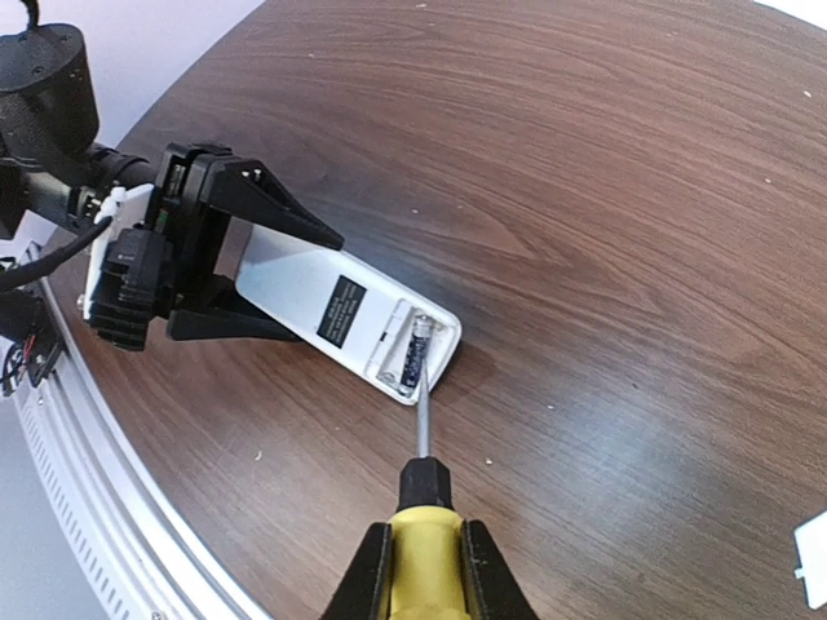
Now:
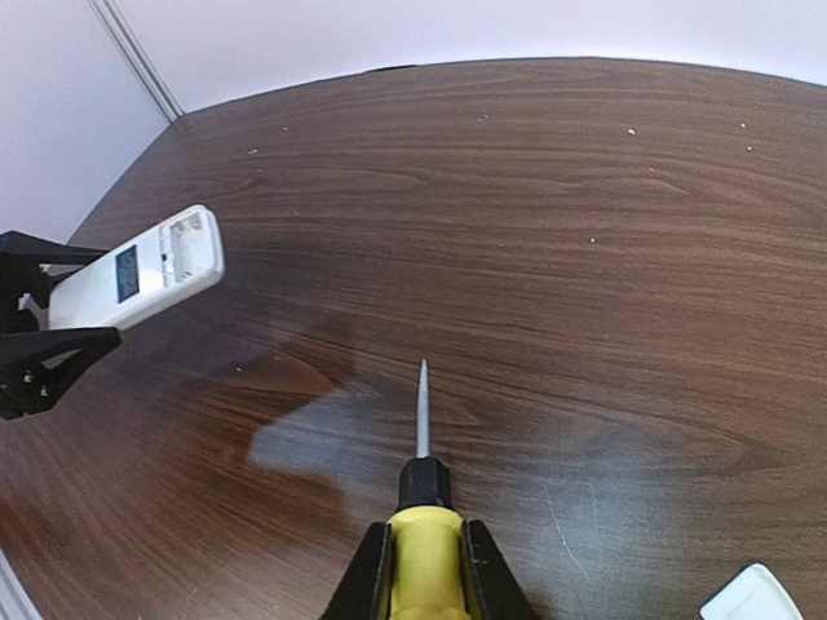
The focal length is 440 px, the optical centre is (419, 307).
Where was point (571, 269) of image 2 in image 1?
[747, 200]
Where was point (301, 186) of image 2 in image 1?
[483, 49]
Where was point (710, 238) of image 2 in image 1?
out of view
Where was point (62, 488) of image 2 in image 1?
hidden
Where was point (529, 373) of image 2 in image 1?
[704, 280]
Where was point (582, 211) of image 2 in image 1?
[760, 151]
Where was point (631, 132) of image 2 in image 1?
[806, 94]
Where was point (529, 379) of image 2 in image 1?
[704, 284]
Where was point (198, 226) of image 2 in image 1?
moved
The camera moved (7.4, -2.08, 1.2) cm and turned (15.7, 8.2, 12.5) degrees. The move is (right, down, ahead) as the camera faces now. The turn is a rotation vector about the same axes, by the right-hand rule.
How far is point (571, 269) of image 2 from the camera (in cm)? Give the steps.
Match in image 1: (747, 200)
Lens distortion: too large to triangulate
Depth ≈ 26.0 cm
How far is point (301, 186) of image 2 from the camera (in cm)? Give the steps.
Match in image 1: (483, 49)
Lens distortion: too large to triangulate
Depth ≈ 39.7 cm
